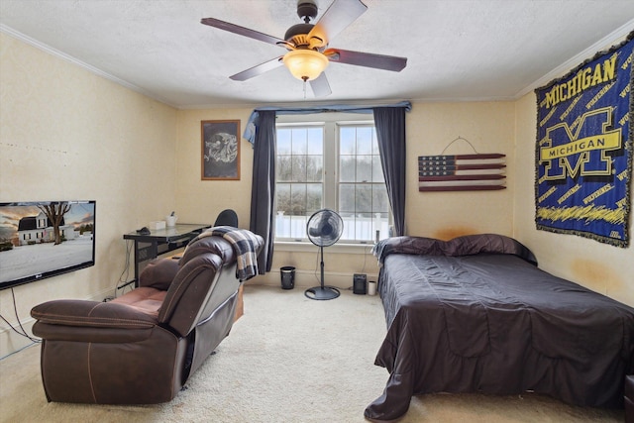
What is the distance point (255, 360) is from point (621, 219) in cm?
289

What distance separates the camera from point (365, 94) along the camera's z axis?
3803 mm

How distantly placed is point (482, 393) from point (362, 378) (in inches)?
30.2

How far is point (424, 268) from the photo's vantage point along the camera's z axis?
2865 mm

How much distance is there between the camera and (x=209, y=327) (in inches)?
84.2

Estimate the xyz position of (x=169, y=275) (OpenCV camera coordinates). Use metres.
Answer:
(-1.19, 0.52, 2.57)

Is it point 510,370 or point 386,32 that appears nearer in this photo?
point 510,370

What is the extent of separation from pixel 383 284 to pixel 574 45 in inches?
103

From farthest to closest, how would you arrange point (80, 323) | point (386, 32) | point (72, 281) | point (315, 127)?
point (315, 127)
point (72, 281)
point (386, 32)
point (80, 323)

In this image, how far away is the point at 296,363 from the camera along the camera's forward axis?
7.80ft

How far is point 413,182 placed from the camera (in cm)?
404

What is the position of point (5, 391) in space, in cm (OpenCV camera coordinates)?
(-195, 113, 198)

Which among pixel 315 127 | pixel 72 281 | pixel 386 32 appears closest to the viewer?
pixel 386 32

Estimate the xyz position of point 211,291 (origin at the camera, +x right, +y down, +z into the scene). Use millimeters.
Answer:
(-616, 468, 1845)

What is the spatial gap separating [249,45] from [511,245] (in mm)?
3295

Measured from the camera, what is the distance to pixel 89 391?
1.79 meters

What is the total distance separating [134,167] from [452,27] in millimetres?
3499

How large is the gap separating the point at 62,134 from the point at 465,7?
11.0 feet

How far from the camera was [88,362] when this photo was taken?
174 cm

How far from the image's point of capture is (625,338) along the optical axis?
1.81 meters

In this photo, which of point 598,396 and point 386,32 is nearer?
point 598,396

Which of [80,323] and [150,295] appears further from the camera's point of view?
[150,295]

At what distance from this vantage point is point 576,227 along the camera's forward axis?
9.03ft
